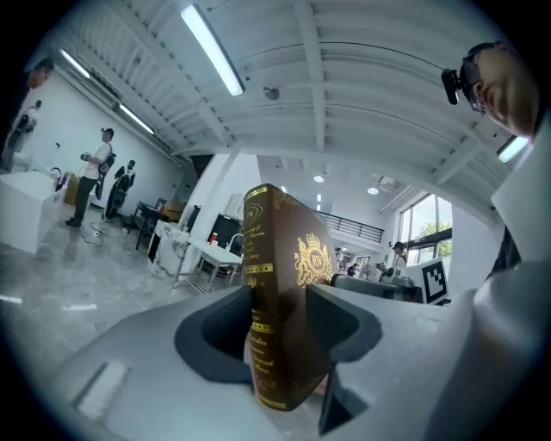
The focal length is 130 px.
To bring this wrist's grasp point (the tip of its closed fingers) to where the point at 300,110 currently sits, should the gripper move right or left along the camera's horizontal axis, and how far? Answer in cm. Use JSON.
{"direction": "right", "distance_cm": 30.5}

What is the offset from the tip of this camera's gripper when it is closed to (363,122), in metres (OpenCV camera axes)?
(1.075, -1.314, 1.086)

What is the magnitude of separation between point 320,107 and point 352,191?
694.5cm

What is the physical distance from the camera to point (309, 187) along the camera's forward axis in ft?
25.191

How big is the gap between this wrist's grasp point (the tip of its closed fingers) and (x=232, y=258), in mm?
1702

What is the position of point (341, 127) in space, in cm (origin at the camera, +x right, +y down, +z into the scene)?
(86.6, -130.4, 140.9)

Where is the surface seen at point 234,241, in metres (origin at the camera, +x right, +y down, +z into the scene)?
(-0.754, 0.331, 2.193)

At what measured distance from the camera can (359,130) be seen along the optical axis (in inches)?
52.45

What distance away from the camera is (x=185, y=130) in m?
2.424

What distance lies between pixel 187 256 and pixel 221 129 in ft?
7.925

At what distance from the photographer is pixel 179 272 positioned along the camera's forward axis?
4.955 ft

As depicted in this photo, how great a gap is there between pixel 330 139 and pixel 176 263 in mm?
3124

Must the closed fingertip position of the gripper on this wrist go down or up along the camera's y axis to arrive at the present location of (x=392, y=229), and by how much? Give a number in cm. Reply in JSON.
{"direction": "down", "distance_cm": 27.8}

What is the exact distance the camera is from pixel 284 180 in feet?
26.583

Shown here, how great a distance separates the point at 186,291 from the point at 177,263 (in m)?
0.503

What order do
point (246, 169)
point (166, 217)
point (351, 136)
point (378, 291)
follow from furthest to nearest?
point (246, 169), point (166, 217), point (351, 136), point (378, 291)

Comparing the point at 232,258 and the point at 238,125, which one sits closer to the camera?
the point at 232,258

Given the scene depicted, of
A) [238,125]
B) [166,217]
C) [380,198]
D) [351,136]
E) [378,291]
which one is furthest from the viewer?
[380,198]

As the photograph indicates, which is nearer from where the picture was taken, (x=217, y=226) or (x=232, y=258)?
(x=232, y=258)

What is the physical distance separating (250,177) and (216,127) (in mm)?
2163

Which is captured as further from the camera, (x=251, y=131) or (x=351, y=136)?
(x=251, y=131)

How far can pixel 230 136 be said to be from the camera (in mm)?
2313

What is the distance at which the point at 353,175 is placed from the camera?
19.784 feet

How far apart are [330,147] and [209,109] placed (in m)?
2.164

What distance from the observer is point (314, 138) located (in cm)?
178.1

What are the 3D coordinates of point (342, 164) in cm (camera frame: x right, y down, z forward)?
(101.1, -90.7, 179.4)

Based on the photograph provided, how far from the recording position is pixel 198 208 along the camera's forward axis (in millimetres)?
2376
